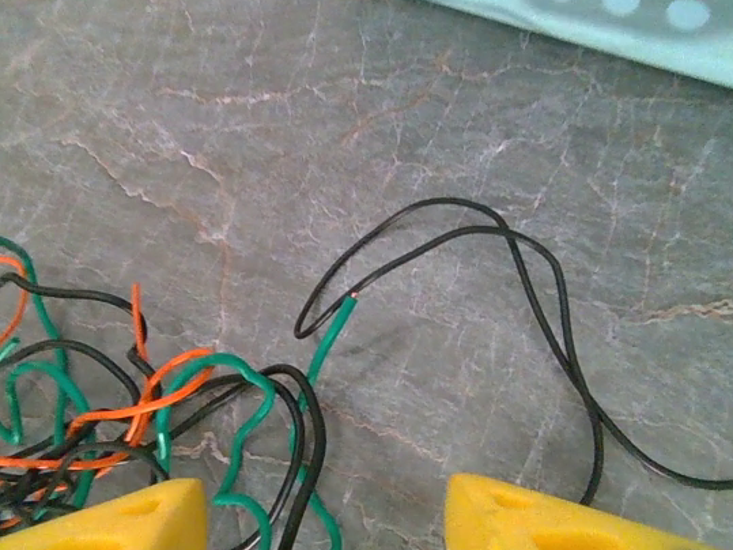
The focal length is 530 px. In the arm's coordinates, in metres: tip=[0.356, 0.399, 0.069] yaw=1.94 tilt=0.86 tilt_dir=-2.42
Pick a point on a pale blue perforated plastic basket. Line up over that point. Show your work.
Pale blue perforated plastic basket: pixel (686, 25)
Where the gripper would land: (391, 495)
Gap right in the image: about 0.079 m
Gap up in the image: about 0.099 m
Image right, in the arm's axes = (cos(yaw), sin(yaw)) = (cos(1.94), sin(1.94)) = (-0.361, 0.933)
Image up, in the arm's axes = (-sin(yaw), cos(yaw)) = (-0.933, -0.361)
Move = gap right * image right + gap up * image up = 0.079 * (-0.361, 0.933) + 0.099 * (-0.933, -0.361) = (-0.121, 0.038) m
New position = tip + move = (0.356, 0.399) + (-0.121, 0.038) = (0.235, 0.437) m
Length of the move = sqrt((-0.121)^2 + 0.038^2) = 0.127 m
Lined up to begin with (within 0.02 m)? 0.127 >= 0.02, so no
